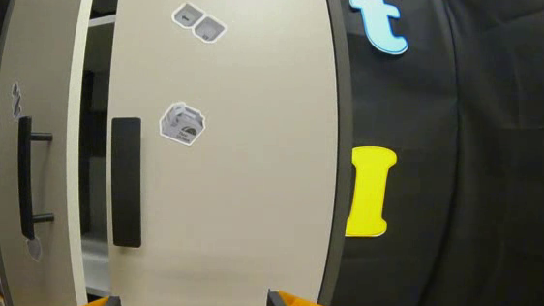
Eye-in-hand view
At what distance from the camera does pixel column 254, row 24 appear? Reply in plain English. It's roughly 31.0 cm from the lens.
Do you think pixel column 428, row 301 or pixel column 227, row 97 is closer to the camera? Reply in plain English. Should be pixel column 227, row 97.
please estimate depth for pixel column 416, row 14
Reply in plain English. It's 92.3 cm away.
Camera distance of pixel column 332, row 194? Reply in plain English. That's 31.8 cm.
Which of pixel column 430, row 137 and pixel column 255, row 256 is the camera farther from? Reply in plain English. Pixel column 430, row 137 sits farther back.
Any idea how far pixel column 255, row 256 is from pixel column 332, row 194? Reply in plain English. I'd say 10.9 cm.
